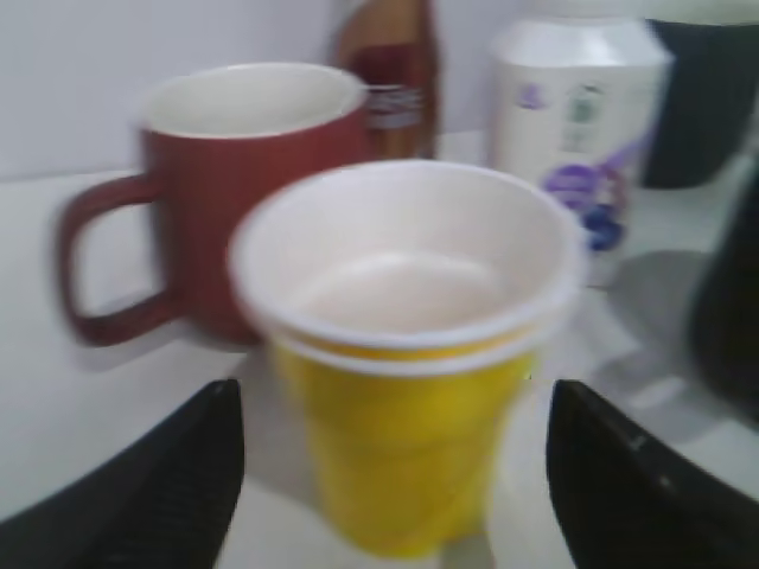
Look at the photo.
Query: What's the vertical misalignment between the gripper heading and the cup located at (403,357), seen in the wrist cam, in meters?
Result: Up: 0.022 metres.
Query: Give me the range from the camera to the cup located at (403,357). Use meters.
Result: Around 0.101 metres.
